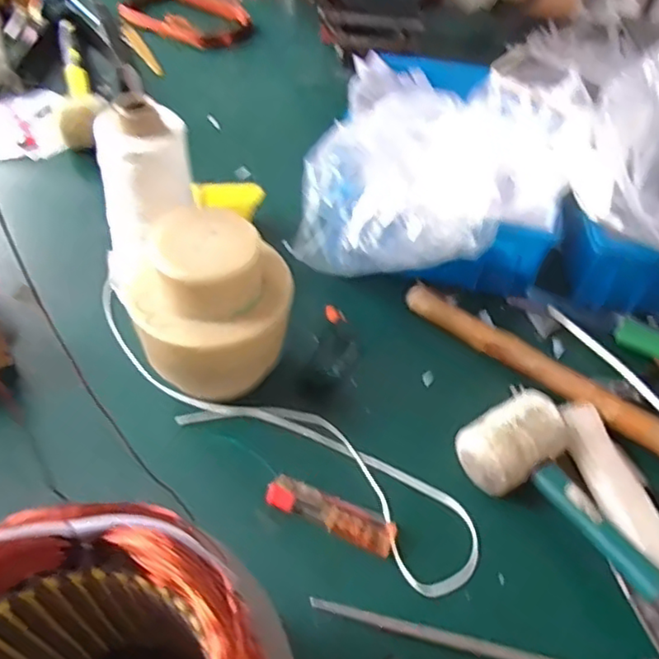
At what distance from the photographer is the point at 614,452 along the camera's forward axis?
0.445 m

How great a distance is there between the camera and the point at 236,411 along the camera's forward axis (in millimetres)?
470

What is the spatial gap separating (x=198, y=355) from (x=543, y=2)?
0.821 metres

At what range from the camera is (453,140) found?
1.865ft

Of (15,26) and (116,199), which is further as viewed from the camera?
(15,26)

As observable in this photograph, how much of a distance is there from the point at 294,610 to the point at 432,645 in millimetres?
85

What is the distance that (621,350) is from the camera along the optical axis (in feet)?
1.738

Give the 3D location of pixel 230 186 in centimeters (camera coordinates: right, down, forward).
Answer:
(-9.3, -13.4, 58.9)

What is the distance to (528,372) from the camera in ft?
1.630

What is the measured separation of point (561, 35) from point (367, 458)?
80.8cm

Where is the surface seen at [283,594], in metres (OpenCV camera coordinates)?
(-0.028, 0.162, 0.387)

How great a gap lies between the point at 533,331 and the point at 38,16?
0.773 meters

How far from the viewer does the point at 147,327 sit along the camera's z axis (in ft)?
1.367

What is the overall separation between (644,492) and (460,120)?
0.354 metres

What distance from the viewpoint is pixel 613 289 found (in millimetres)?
536

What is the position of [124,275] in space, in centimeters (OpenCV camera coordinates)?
(-14.8, -4.0, 45.8)

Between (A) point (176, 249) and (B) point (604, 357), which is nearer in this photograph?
(A) point (176, 249)

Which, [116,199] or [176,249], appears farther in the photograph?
[116,199]

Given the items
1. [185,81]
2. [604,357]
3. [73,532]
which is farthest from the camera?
[185,81]

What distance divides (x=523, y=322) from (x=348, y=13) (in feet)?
1.785

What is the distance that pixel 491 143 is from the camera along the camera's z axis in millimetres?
571

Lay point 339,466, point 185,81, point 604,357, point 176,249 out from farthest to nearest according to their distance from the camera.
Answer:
point 185,81
point 604,357
point 339,466
point 176,249

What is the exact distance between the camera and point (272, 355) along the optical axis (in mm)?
452
